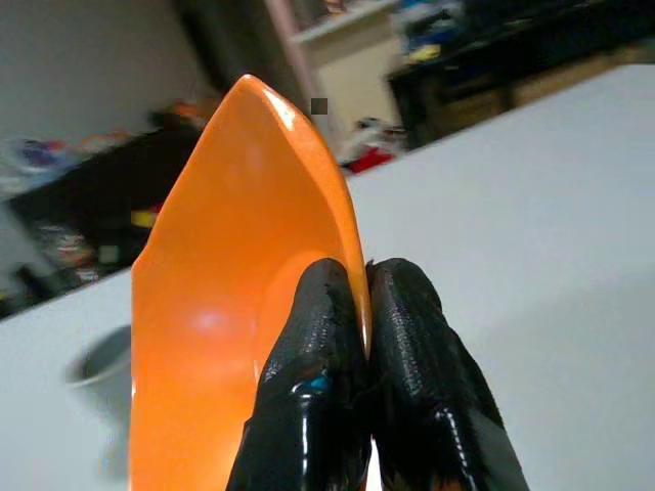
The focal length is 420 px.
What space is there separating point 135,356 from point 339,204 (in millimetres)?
156

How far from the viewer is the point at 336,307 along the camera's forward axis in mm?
73

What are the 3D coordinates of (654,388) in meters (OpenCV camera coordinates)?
(0.175, 0.078, 0.222)

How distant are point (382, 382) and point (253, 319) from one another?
0.132 meters

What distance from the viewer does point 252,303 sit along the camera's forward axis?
7.49 inches

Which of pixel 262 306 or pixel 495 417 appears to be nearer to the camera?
pixel 495 417

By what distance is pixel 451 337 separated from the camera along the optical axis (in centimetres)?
7.0

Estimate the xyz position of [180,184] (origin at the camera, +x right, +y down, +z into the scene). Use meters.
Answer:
(-0.059, -0.023, 0.172)

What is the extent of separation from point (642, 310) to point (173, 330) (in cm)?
28.5

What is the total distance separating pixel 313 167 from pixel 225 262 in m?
0.105

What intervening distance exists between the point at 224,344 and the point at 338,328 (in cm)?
13.9

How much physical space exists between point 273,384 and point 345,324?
0.60 inches

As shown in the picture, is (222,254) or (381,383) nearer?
(381,383)

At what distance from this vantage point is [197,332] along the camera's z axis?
0.653ft

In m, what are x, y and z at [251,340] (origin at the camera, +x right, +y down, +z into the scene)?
(-0.033, 0.045, 0.191)

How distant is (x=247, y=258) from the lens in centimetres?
18.3

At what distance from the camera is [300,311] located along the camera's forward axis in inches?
2.91

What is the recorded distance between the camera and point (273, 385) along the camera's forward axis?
6.3cm

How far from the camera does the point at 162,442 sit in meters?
0.183

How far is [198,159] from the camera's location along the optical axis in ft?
0.519
